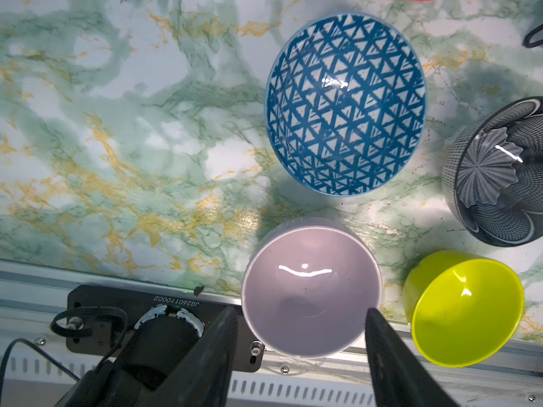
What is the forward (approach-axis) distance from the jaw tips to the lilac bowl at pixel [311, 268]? about 13 cm
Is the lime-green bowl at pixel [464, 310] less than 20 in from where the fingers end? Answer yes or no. yes
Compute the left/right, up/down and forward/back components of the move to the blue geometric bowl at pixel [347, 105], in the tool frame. 5 cm right; 6 cm up; 15 cm forward
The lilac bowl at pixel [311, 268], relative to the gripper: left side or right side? right
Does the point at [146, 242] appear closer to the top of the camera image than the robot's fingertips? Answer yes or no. yes
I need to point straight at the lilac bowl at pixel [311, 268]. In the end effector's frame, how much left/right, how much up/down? 2 cm right; 9 cm down
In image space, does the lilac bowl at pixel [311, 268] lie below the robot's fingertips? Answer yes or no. no
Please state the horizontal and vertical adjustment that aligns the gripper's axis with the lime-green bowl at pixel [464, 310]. 19 cm right; 14 cm down
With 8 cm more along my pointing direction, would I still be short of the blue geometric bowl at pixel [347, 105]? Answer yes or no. yes
